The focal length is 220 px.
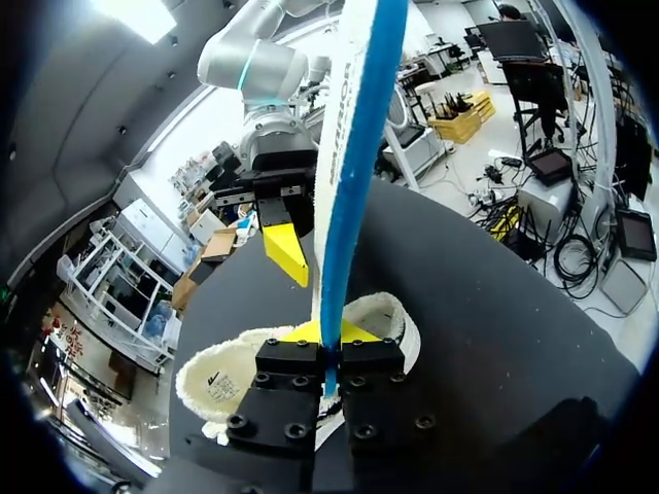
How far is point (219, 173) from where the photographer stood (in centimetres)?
295.1

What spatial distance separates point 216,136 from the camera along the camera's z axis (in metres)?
3.70

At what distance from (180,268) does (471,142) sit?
465.1 cm

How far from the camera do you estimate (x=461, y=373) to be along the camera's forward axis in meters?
0.13

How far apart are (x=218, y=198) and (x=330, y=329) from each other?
0.481 feet

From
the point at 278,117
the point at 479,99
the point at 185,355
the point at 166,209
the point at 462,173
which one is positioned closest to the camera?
the point at 278,117

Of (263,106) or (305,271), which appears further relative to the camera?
(263,106)

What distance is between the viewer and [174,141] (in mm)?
3377

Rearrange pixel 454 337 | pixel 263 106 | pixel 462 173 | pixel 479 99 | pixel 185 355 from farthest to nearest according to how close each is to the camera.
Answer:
pixel 479 99 → pixel 462 173 → pixel 185 355 → pixel 263 106 → pixel 454 337

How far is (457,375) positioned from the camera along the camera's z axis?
13.1cm

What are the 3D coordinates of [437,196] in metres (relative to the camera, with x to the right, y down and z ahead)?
(0.757, -0.327, 1.411)

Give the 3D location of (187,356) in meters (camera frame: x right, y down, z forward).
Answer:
(-0.339, 0.272, 0.377)

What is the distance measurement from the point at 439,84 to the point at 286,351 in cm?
538.0

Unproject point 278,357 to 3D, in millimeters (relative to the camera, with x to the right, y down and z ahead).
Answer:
(-22, 48, 79)

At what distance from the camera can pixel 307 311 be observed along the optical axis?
0.28 metres

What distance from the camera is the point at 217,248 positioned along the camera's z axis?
130.8 cm

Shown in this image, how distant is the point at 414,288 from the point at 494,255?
9.6cm

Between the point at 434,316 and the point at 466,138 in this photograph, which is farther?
the point at 466,138

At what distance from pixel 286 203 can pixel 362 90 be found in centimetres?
14.6

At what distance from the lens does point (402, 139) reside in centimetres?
151.5

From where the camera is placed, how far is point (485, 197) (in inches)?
41.68

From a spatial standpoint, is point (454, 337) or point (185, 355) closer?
point (454, 337)

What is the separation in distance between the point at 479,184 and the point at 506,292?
4.762 ft
